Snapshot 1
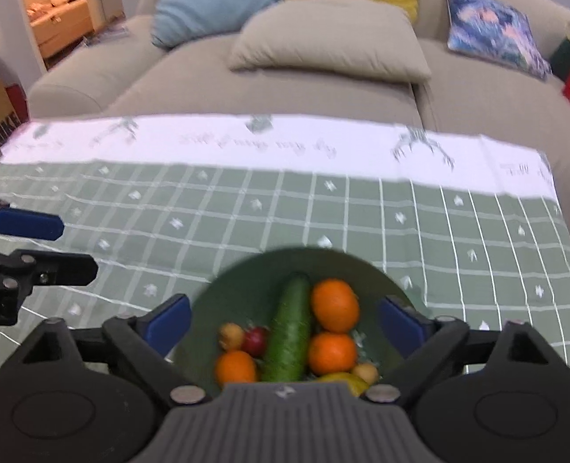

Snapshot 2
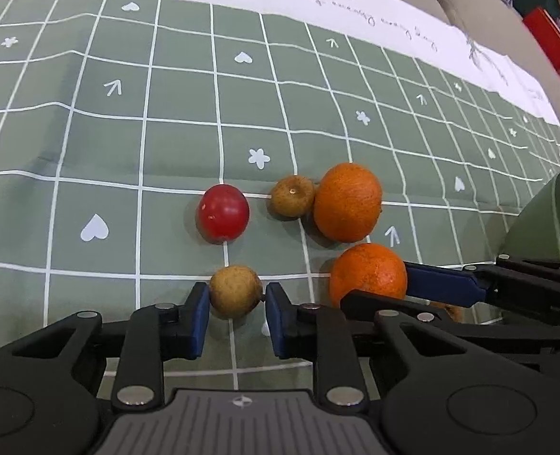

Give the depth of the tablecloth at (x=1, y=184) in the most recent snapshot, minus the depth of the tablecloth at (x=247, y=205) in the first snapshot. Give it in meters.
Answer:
-0.287 metres
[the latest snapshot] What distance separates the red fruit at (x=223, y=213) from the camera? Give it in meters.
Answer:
0.176 metres
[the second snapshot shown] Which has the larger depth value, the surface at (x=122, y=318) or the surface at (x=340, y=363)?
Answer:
The surface at (x=122, y=318)
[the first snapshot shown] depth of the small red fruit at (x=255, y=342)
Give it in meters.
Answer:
0.287 metres
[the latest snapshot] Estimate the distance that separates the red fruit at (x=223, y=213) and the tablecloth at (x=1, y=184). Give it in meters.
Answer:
0.123 metres
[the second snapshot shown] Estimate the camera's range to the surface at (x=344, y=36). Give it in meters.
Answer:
0.322 metres
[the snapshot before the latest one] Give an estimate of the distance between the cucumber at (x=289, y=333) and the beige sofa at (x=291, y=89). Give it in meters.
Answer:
0.512 metres
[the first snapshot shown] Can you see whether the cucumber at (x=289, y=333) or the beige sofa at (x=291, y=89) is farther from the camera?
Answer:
The beige sofa
